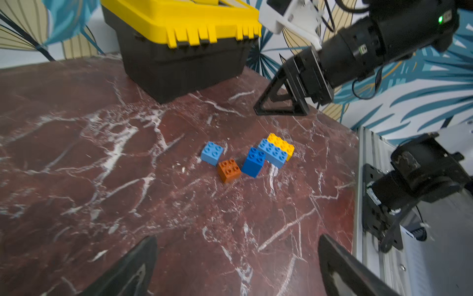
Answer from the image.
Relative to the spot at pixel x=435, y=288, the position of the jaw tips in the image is higher.
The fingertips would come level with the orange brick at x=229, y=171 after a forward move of 18.2 cm.
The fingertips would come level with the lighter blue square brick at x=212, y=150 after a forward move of 21.5 cm.
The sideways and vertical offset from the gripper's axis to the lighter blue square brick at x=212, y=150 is 4.4 cm to the left and 6.0 cm down.
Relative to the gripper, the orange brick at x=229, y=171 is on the left.
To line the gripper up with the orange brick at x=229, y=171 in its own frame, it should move 1.2 cm to the left and 8.1 cm down.
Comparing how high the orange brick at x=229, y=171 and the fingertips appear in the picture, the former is higher.
